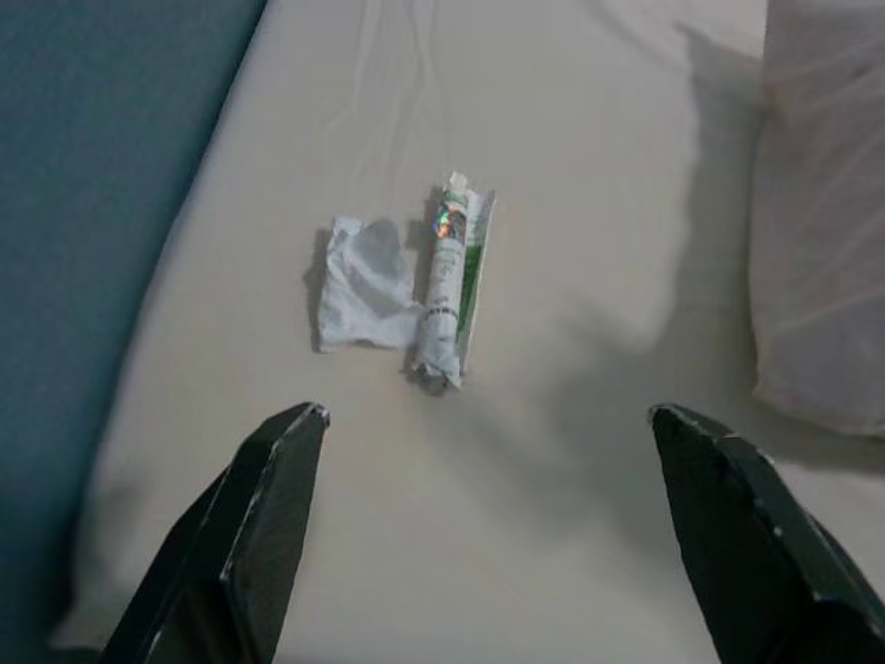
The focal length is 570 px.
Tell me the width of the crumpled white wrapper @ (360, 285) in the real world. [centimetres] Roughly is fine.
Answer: roughly 5 centimetres
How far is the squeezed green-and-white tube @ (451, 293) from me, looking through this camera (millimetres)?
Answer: Around 328 millimetres.
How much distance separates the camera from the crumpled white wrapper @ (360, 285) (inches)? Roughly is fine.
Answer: I'd estimate 13 inches.
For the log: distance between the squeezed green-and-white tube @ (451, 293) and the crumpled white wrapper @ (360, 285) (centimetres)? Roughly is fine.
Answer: The distance is about 5 centimetres.
